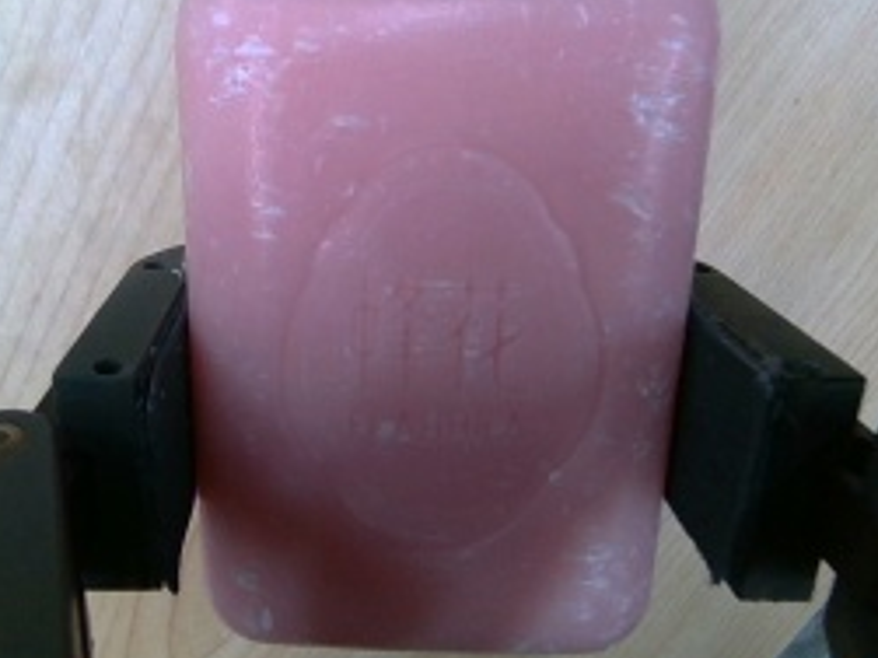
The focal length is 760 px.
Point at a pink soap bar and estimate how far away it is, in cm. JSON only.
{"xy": [445, 103], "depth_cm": 6.4}
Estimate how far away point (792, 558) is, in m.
0.07
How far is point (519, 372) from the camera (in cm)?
7.1
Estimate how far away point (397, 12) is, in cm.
6.2
